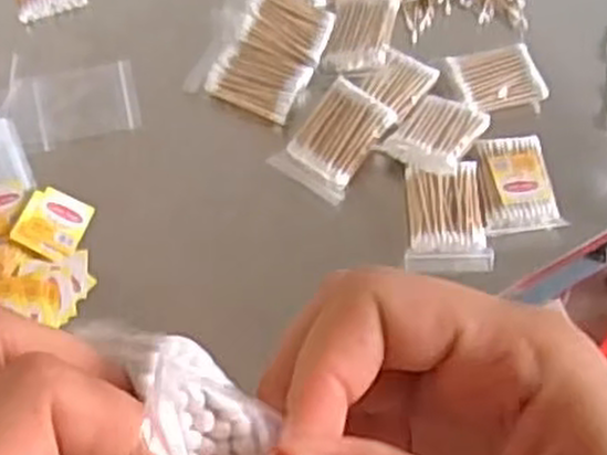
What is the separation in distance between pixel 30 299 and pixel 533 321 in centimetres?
48.9

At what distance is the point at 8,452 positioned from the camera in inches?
6.20

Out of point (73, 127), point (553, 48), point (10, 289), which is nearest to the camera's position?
point (10, 289)

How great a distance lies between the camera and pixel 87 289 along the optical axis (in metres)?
0.631

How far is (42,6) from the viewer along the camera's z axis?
0.732 m

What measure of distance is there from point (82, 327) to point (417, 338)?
467mm

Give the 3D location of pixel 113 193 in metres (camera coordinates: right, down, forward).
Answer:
(-0.145, -0.026, 0.667)

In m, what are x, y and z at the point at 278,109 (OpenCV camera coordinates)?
(-0.020, -0.094, 0.699)

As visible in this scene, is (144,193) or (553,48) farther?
(553,48)

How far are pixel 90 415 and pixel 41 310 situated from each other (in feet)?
1.554

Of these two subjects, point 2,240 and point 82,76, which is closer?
point 2,240

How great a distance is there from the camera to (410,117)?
2.268ft

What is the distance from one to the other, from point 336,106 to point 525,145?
153 mm

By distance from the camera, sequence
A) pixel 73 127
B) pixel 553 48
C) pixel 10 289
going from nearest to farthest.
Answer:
1. pixel 10 289
2. pixel 73 127
3. pixel 553 48

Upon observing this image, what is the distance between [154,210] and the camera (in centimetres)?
66.5

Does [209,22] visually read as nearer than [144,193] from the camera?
No

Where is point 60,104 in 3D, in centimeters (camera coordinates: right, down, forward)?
(-19.5, -9.9, 69.7)

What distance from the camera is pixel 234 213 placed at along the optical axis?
0.671 m

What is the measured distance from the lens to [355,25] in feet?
2.391

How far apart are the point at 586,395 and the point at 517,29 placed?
2.058ft

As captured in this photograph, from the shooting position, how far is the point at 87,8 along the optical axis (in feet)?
2.458

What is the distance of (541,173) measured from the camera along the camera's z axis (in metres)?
0.685

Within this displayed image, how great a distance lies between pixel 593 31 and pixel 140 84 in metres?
0.398
